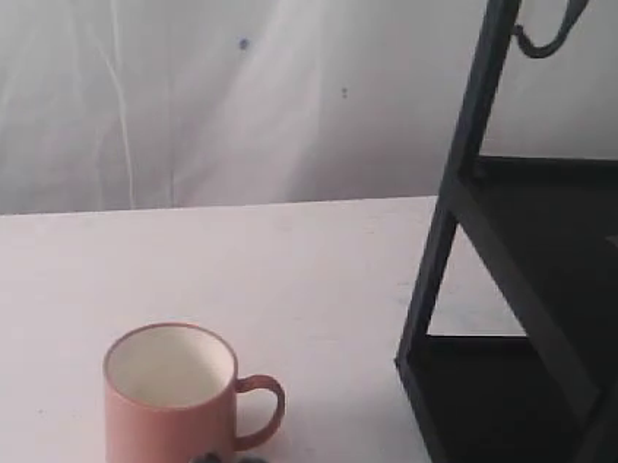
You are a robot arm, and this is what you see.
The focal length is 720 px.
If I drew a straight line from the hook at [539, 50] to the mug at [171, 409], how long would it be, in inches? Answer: Approximately 10 inches.
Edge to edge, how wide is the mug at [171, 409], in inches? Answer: Approximately 4 inches.
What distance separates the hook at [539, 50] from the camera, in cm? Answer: Approximately 35 centimetres.
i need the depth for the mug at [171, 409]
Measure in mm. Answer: Approximately 401 millimetres.
